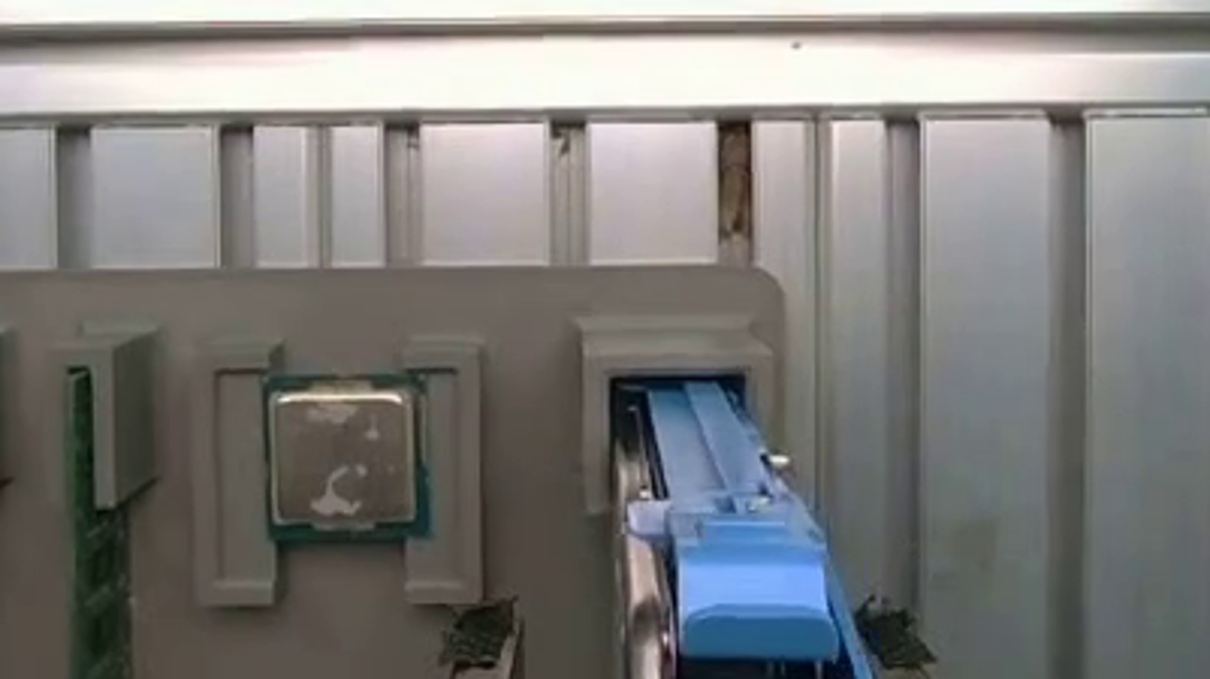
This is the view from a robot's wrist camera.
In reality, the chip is 0.035 meters wide.
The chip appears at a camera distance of 0.267 meters.
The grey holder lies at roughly 0.263 meters from the camera.
